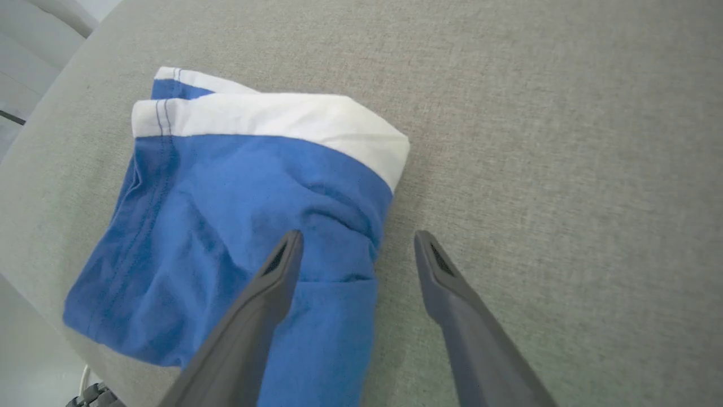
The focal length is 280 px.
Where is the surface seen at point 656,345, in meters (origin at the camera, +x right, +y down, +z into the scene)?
(0.118, 0.048, 0.105)

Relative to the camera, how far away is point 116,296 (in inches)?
6.76

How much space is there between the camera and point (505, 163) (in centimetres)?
14.5

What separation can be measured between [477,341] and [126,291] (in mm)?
209

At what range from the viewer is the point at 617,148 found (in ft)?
0.434

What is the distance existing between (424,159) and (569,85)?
9.1 centimetres

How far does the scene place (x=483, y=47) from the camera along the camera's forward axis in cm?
18.0

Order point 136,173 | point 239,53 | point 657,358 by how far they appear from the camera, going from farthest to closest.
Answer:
point 239,53 → point 136,173 → point 657,358

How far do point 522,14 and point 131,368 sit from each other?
1.131 ft

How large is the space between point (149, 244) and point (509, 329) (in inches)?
8.74

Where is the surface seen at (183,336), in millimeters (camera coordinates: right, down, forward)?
(-101, 63, 154)

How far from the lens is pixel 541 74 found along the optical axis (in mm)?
159

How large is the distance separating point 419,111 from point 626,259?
12.8 cm

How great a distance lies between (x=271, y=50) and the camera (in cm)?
24.4

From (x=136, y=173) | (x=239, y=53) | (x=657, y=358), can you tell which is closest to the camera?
(x=657, y=358)

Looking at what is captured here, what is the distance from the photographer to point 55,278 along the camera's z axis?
0.723 feet

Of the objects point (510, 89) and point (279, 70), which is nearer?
point (510, 89)

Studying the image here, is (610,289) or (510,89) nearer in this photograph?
(610,289)

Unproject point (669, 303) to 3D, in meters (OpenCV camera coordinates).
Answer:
(0.126, 0.032, 0.108)

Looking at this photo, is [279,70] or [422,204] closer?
[422,204]

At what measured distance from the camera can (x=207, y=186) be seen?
17.3cm

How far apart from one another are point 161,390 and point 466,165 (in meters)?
0.214

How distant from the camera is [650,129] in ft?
0.429
